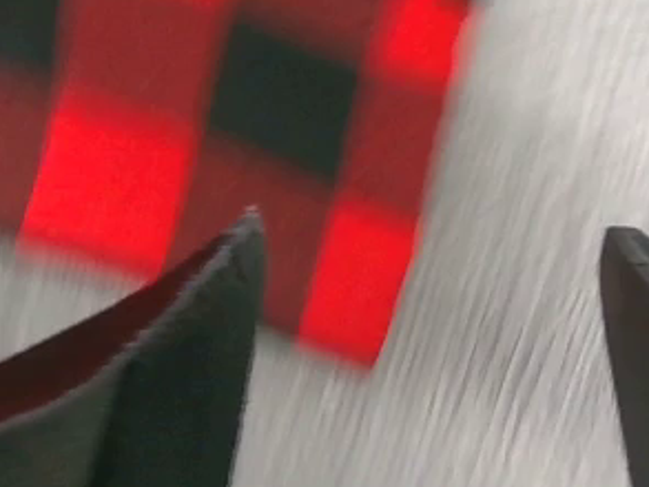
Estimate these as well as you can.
Looking at this photo, what's the depth of the surface at x=417, y=421? In metres, please. Number only. 0.259
If you measured straight from the surface at x=579, y=330 to the surface at x=417, y=421 with a ruler, what would you get? In metres, please. Number only. 0.054
Say how much deeper the surface at x=315, y=144 sits than the surface at x=169, y=461. In metres, please. Number only. 0.128
From the camera, how far is the surface at x=437, y=324? In metres, please. Number only. 0.253
Range to the surface at x=579, y=330? In metres, please. Number only. 0.248
camera to the surface at x=397, y=38 distance pls
In metres, please. Number only. 0.228
Check: the surface at x=246, y=23 nearer than 0.09 meters to camera? no
Checking: how far is the surface at x=437, y=324 from the surface at x=169, y=461? In metres, please. Number only. 0.156
